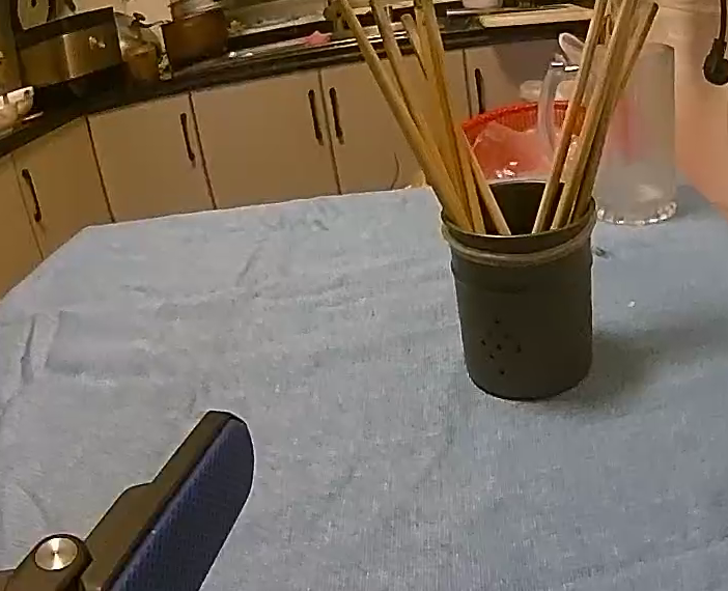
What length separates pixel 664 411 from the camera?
299mm

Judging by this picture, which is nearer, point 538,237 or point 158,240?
point 538,237

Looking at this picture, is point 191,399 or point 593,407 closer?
point 593,407

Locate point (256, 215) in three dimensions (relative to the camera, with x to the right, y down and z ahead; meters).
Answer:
(-0.117, -0.083, 0.677)

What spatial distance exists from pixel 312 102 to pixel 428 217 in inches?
42.09

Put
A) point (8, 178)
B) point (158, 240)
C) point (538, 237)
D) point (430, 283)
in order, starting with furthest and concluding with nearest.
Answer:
point (8, 178) > point (158, 240) > point (430, 283) > point (538, 237)

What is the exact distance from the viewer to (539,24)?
1.33 meters

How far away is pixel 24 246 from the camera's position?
1398mm

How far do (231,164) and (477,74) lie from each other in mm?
691

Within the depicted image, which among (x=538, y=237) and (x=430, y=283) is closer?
(x=538, y=237)

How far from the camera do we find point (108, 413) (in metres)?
0.39

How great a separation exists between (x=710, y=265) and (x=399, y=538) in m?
0.31

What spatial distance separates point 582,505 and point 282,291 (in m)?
0.30

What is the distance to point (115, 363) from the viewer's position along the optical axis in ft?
1.46

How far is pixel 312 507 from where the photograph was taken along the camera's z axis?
0.965 feet

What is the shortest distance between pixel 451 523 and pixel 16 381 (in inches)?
14.07

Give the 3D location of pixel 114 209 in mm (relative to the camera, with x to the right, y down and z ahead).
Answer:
(-751, -231, 1779)

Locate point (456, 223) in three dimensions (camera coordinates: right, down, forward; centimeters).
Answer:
(4.8, -3.8, 32.9)

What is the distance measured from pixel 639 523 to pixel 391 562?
0.11 metres

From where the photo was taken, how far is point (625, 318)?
1.255 ft

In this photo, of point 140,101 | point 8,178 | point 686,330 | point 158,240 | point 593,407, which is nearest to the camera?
point 593,407

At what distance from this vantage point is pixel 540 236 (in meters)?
0.29

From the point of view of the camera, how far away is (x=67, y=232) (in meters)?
1.59
